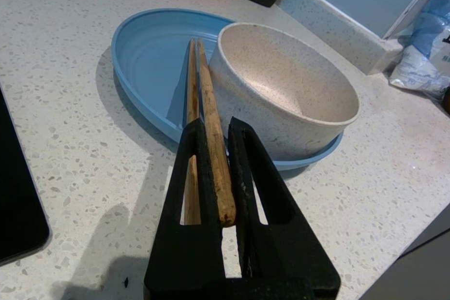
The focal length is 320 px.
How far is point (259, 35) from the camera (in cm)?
27.5
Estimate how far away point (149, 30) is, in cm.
28.8
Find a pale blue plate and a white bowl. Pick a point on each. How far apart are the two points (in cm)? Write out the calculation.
Pale blue plate: pixel (153, 36), depth ≈ 29.0 cm
White bowl: pixel (284, 89), depth ≈ 29.9 cm
Gap across the image ≈ 13.3 cm
Depth gap = 29.9 - 29.0 = 0.9 cm
Total distance = √(gap across the image² + depth gap²) = √(13.3² + 0.9²) = 13.3 cm
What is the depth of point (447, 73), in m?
0.410
